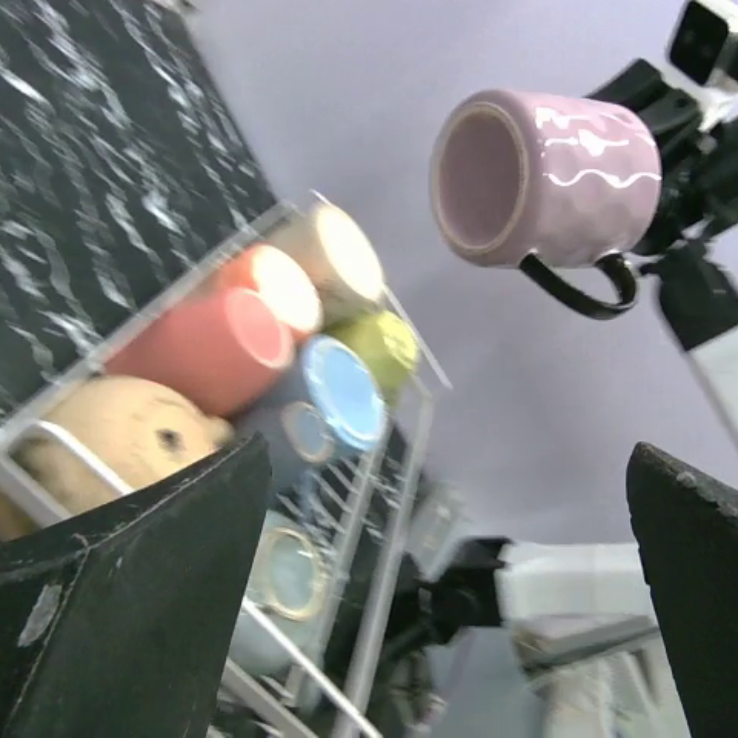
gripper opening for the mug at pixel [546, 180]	11.6 centimeters
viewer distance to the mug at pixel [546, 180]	27.1 centimeters
